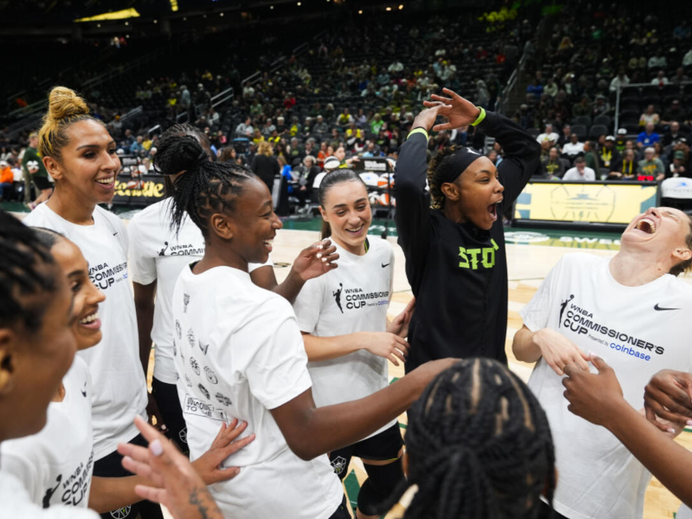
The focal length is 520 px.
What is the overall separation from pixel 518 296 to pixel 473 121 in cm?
355

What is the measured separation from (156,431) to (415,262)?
4.08ft

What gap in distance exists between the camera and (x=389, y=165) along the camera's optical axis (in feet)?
30.0

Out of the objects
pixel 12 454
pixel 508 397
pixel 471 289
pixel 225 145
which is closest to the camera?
pixel 508 397

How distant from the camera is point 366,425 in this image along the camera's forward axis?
1263 mm

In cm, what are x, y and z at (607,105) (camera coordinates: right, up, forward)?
(710, 418, 1431)

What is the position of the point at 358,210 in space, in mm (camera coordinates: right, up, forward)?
(55, 214, 2288)

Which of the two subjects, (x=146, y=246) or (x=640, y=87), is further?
(x=640, y=87)

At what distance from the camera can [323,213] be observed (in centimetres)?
245

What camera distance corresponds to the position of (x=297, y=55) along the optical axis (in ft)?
82.1

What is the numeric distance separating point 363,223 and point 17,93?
3186 cm

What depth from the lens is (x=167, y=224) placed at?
7.54 feet

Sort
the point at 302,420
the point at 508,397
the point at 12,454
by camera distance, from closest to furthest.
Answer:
the point at 508,397 < the point at 12,454 < the point at 302,420

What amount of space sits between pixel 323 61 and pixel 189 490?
2456 cm

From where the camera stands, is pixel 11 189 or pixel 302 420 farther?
pixel 11 189

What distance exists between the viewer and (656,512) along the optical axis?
2.44 meters

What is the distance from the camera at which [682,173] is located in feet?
31.5

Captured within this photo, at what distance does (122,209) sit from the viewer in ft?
42.6

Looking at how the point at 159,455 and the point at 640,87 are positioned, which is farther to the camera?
the point at 640,87

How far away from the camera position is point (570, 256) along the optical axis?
1.89m

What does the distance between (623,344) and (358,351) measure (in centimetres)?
99

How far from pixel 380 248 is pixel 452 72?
18233 mm

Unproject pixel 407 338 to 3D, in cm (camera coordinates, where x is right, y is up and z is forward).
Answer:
(25, -33, 217)
